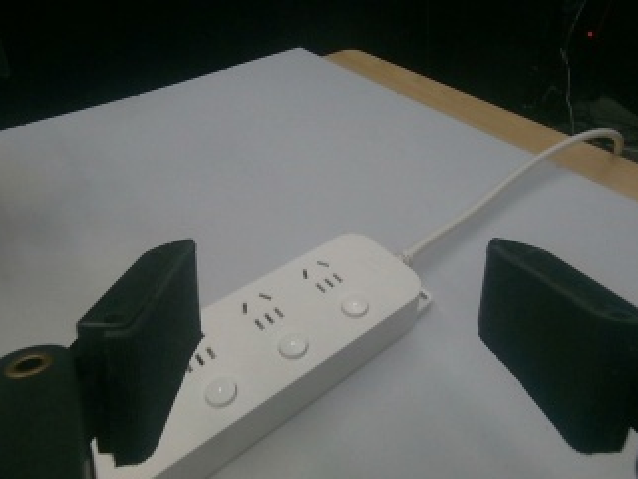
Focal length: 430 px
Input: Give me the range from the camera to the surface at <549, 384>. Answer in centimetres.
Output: 8.2 centimetres.
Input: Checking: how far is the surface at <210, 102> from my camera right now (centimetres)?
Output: 50.5 centimetres.
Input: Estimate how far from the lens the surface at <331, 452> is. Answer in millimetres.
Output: 215 millimetres.
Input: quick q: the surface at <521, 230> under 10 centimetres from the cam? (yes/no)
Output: No.
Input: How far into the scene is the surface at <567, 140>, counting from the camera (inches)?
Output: 15.2 inches.
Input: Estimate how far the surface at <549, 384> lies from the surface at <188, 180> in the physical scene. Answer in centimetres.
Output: 35.3 centimetres.
